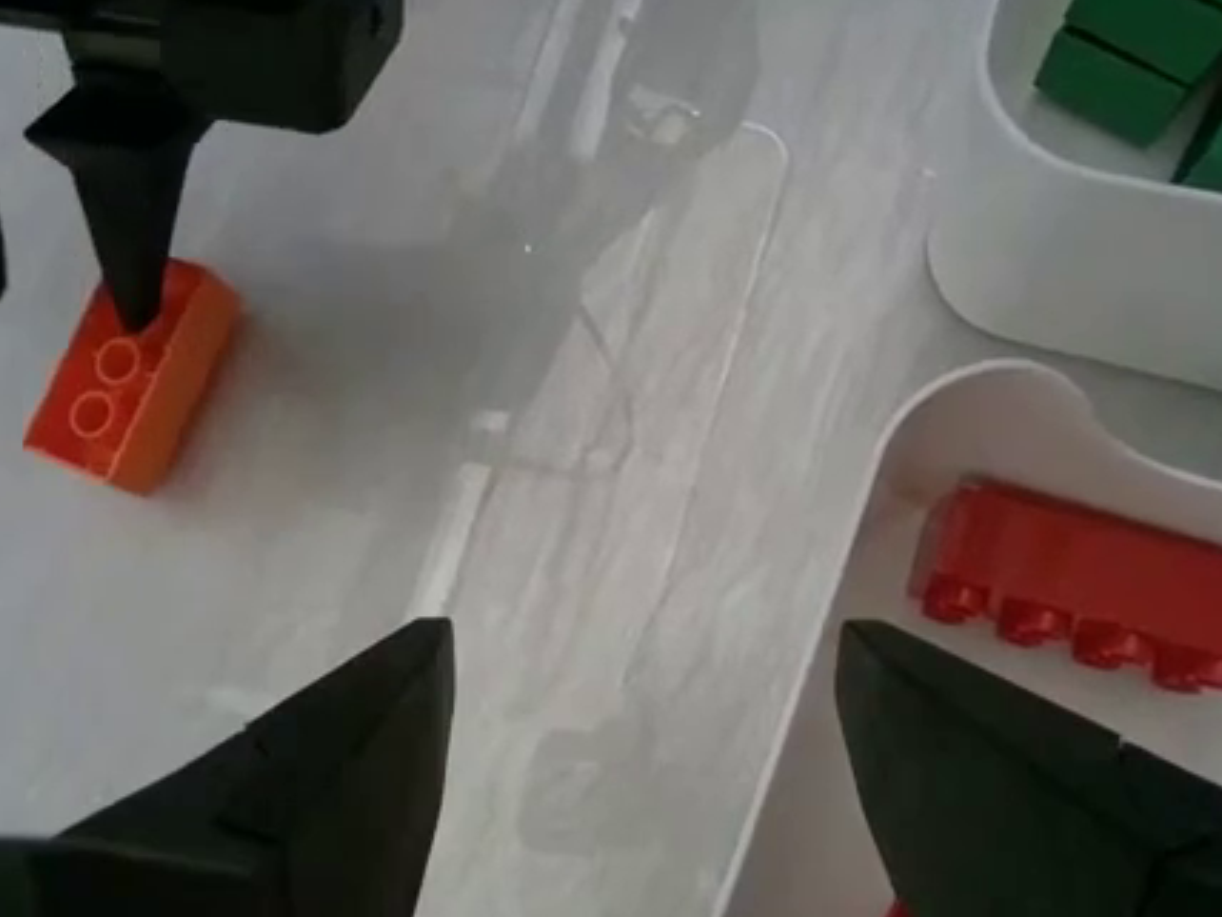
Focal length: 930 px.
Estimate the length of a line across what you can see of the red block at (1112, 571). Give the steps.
Physical span ≈ 3.3 cm
Endpoints: (1086, 663), (1128, 517)
Span in pixels = √((1128 − 1086)² + (663 − 517)²) = 152 px
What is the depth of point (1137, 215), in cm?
15.8
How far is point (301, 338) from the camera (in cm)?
27.2
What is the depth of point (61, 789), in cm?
25.5
